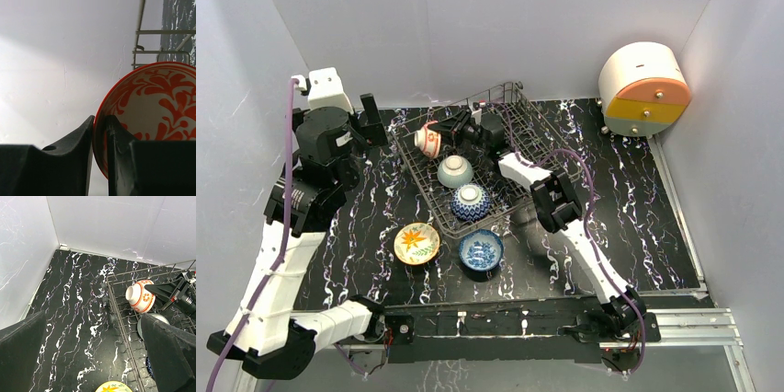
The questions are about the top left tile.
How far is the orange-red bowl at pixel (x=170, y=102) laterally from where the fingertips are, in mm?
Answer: I'd say 69 mm right.
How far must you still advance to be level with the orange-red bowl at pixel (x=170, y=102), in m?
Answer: 0.016 m or so.
